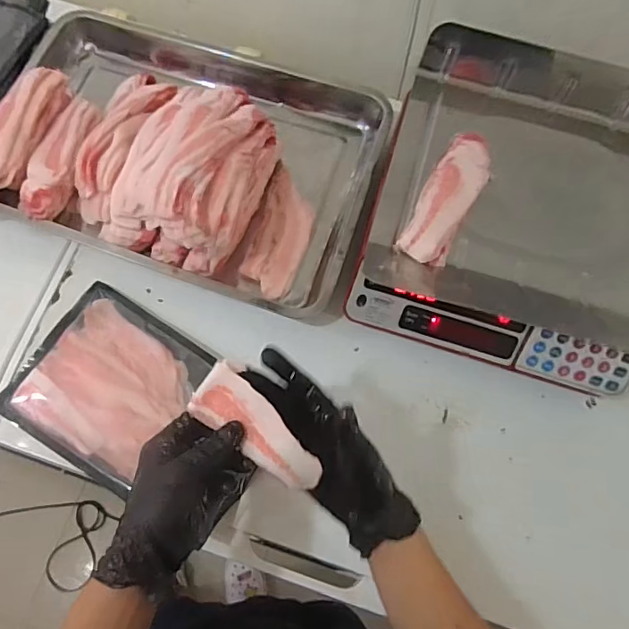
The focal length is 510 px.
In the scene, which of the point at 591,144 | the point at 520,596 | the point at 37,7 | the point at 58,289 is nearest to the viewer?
the point at 520,596

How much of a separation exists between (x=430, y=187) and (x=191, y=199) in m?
0.263

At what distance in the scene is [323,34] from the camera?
79.8cm

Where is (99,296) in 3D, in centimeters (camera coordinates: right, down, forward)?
(-26.8, -2.0, 61.5)

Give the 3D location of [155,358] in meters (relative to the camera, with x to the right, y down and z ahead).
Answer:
(-0.191, 0.055, 0.591)

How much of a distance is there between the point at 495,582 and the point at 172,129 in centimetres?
63.0

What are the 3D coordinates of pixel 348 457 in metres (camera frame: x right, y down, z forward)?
(0.027, 0.126, 0.437)

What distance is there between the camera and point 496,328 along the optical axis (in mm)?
623

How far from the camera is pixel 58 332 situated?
588mm

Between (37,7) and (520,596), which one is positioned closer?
(520,596)

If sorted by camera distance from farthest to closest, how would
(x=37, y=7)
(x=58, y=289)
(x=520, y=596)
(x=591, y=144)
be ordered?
(x=37, y=7)
(x=591, y=144)
(x=58, y=289)
(x=520, y=596)

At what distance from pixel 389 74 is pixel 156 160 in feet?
1.315

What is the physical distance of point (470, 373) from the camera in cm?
64.2

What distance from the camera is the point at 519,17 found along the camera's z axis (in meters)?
0.758

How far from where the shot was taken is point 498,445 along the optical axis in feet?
2.055

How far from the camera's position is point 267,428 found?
413 mm

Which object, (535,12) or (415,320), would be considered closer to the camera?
(415,320)

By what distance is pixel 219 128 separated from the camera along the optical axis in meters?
0.606

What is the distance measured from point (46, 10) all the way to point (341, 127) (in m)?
0.488

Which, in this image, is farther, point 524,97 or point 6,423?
point 524,97

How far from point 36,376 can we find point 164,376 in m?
0.153

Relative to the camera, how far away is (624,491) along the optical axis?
62.7 cm

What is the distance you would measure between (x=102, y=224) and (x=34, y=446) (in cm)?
29.0
